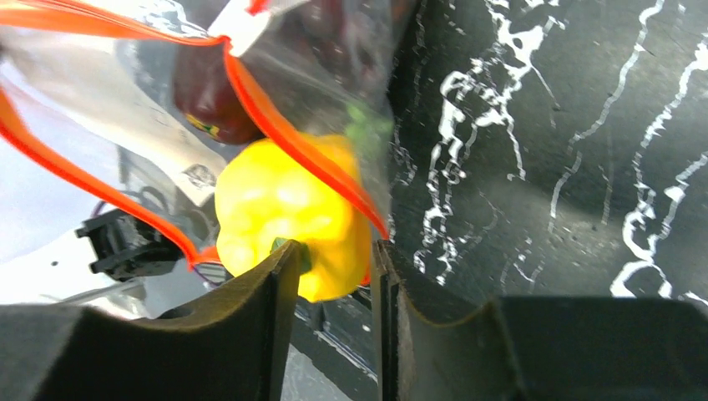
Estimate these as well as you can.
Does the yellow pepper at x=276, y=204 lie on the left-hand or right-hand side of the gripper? Left
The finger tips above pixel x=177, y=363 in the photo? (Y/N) Y
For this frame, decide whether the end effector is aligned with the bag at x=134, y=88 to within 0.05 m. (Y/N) N
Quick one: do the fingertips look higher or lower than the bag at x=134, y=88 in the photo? Lower
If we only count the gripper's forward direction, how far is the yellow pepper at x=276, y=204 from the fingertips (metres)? 0.012 m
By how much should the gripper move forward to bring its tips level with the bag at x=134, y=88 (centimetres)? 4.3 cm
